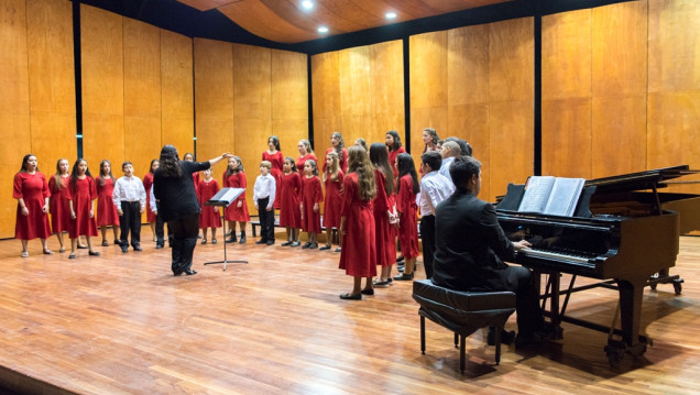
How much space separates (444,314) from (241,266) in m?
3.82

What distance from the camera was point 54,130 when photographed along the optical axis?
967 centimetres

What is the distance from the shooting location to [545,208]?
143 inches

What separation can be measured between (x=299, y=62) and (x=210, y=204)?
7.14m

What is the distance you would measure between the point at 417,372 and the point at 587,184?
5.62 feet

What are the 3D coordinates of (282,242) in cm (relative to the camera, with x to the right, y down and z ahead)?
(-104, 70, 865)

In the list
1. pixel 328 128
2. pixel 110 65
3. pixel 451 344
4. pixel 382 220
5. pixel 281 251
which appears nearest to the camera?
pixel 451 344

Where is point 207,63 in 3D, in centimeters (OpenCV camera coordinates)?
(-299, -281, 1176)

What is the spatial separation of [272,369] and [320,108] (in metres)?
9.65

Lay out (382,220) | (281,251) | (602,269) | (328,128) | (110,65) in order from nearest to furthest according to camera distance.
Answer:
(602,269), (382,220), (281,251), (110,65), (328,128)

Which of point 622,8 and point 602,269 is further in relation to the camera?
point 622,8

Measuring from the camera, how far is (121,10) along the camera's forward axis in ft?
34.6

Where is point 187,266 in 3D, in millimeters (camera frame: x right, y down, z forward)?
(-1785, 762, 6168)

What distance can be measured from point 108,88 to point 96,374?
8.26 meters

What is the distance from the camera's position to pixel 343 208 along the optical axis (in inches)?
186

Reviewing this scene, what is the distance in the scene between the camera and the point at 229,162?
850cm

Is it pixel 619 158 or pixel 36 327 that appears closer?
pixel 36 327

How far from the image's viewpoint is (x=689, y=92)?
825 centimetres

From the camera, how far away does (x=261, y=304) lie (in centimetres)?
484

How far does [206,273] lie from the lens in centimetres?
624

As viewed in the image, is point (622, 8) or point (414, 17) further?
point (414, 17)

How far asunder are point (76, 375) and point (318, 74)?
1002cm

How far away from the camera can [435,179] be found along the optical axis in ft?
15.2
